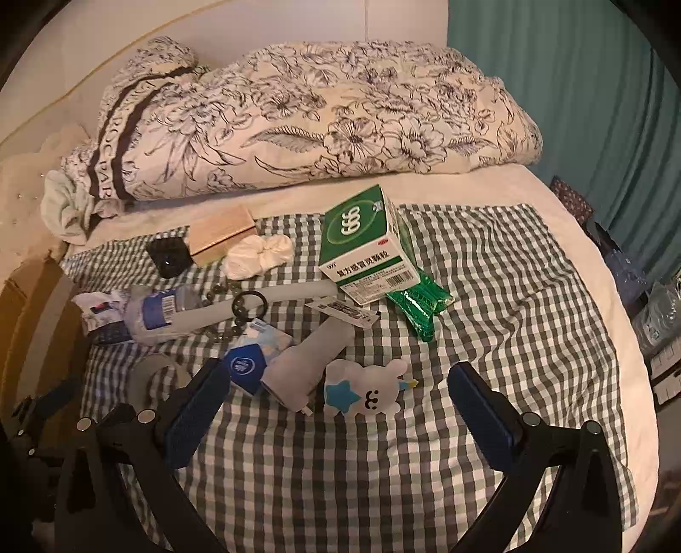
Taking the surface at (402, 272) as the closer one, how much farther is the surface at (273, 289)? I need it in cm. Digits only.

5.3

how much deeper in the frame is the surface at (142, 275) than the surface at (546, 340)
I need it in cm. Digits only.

10.8

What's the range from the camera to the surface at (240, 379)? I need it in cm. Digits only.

22.3

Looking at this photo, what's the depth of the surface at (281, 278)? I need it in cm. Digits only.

32.1

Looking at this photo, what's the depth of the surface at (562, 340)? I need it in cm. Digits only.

22.5

